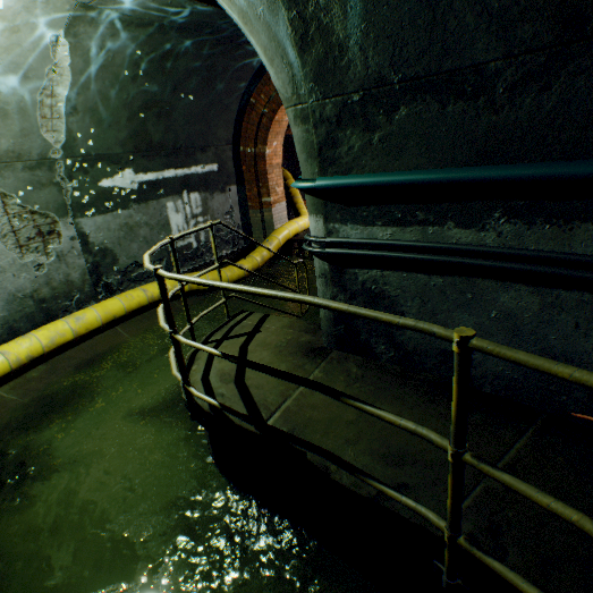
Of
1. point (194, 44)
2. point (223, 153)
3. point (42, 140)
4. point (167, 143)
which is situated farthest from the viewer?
point (223, 153)

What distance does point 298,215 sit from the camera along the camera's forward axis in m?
11.1

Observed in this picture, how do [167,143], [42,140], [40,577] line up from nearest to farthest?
[40,577] < [42,140] < [167,143]

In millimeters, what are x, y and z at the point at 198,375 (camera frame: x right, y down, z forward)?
(-945, 760, 3486)

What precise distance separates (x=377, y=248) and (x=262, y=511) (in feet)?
7.79

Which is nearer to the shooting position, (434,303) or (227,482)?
(434,303)

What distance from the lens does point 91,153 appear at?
19.1ft

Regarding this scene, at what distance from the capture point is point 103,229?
20.6 ft

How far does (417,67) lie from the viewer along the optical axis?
7.35ft

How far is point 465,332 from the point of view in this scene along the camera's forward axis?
1.28m

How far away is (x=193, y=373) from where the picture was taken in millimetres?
3534

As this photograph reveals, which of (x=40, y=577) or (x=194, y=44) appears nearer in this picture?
(x=40, y=577)

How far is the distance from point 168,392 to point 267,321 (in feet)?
5.96

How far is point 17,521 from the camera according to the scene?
3340 millimetres

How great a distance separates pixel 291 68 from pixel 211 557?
12.4 ft

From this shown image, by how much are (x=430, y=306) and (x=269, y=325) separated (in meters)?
1.99

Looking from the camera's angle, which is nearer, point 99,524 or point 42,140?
point 99,524

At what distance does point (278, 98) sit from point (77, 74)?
4.34 metres

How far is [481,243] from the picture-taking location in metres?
2.50

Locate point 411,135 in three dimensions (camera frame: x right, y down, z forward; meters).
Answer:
(0.78, -1.10, 2.48)

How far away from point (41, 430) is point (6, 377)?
1.13 metres

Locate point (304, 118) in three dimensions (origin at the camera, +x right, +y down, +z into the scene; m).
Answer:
(0.06, -1.41, 2.82)

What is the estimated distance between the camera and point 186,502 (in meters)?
3.37
